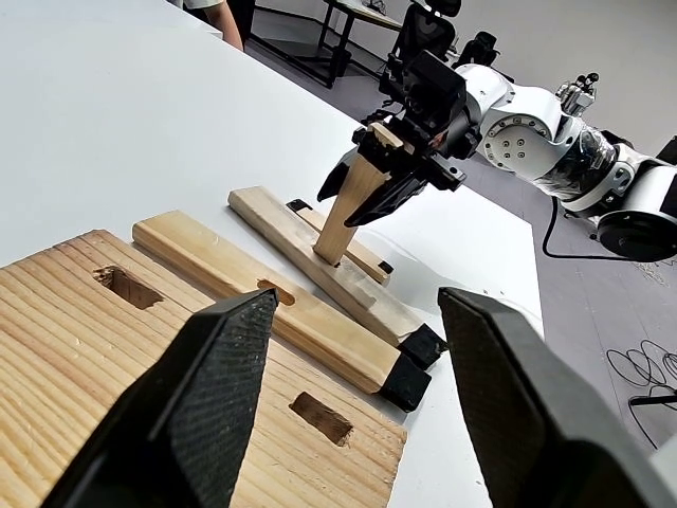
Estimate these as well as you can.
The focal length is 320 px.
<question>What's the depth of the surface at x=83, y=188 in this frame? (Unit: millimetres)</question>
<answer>261 mm</answer>
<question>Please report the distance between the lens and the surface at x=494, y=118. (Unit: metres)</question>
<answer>0.278 m</answer>
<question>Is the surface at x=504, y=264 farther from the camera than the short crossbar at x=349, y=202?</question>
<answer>yes</answer>
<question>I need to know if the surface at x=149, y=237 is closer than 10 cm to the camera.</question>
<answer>no</answer>
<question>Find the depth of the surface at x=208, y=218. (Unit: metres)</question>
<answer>0.296 m</answer>
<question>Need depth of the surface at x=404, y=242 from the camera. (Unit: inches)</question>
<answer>15.4 in</answer>
